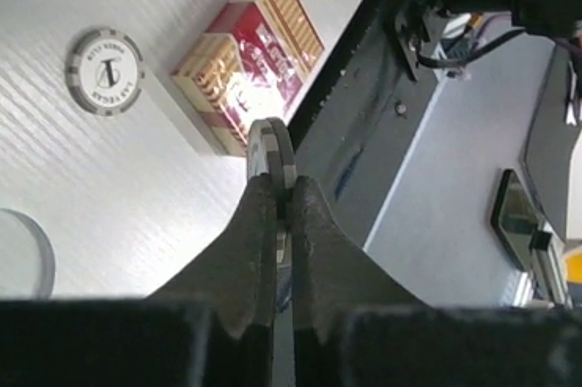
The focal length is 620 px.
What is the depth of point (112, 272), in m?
0.295
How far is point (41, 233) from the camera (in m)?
0.258
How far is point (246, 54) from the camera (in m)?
0.330
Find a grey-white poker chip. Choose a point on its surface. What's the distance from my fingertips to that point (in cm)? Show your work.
Where the fingertips would meet: pixel (287, 189), depth ≈ 14.9 cm
Grey-white poker chip: pixel (106, 73), depth ≈ 28.2 cm
Forward = object depth − fingertip depth = 28.2 − 14.9 = 13.3 cm
Right of the fingertips ≈ -8.5 cm
Down from the fingertips ≈ -3.7 cm
Straight-line distance = √(forward² + right² + down²) = √(13.3² + (-8.5)² + (-3.7)²) = 16.2 cm
